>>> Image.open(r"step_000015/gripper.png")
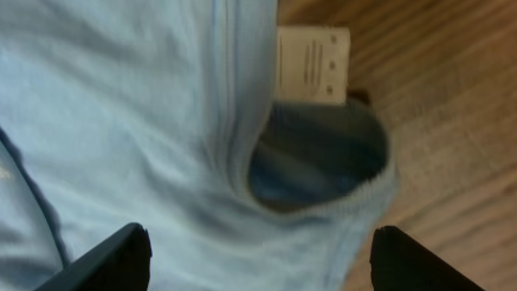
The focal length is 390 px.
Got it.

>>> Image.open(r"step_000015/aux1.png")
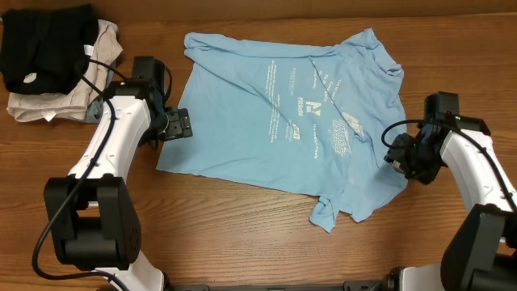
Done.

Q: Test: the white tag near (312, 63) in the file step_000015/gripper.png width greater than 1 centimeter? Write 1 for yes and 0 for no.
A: 1
